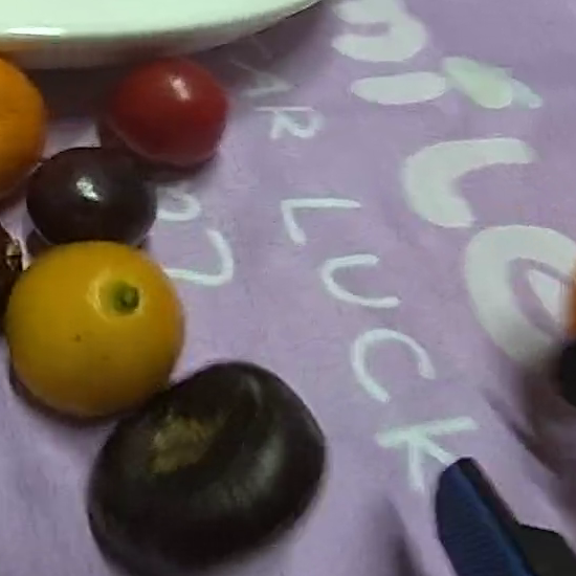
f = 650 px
### Should a person facing the camera turn right to look at the red tomato seen at <164, 111>?
[A] yes
[B] no
A

### If the wrist turned the camera away from the red tomato seen at <164, 111>, would it be turning left or right?
[A] right
[B] left
A

